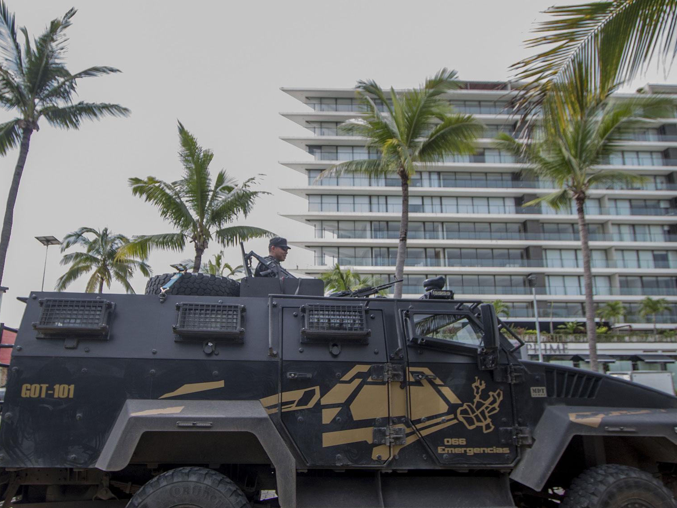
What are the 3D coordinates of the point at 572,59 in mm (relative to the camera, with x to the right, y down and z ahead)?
(2202, -1831, 5401)

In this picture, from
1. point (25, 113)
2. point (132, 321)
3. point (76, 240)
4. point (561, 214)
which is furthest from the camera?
point (561, 214)

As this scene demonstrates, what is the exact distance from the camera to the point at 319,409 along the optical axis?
4.04 m

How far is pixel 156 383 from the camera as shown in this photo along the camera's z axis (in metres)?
3.93

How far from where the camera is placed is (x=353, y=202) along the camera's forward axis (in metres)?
50.5

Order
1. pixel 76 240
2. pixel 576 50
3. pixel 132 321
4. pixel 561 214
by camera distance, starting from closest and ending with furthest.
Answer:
pixel 132 321 → pixel 576 50 → pixel 76 240 → pixel 561 214

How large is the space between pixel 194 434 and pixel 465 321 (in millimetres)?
2334

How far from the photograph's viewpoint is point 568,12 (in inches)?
206

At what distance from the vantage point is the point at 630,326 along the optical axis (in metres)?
46.8

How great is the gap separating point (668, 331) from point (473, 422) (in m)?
49.9

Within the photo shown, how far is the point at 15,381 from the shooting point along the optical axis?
12.5 feet

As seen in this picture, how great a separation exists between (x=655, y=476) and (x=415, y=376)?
7.18 ft

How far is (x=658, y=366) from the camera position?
136ft

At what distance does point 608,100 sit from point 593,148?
4.76 meters

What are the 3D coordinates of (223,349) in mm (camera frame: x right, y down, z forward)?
(-873, 728, 4083)

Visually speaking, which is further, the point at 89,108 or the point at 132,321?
the point at 89,108

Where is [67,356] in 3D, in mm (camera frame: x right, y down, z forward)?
(-2010, 763, 3910)

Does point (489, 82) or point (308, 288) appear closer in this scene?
point (308, 288)

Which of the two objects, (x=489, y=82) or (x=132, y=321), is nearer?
(x=132, y=321)

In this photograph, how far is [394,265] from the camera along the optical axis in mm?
47142

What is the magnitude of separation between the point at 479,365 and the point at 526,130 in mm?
2667

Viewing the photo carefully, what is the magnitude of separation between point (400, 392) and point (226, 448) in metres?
1.37

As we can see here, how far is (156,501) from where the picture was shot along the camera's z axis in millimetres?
3498
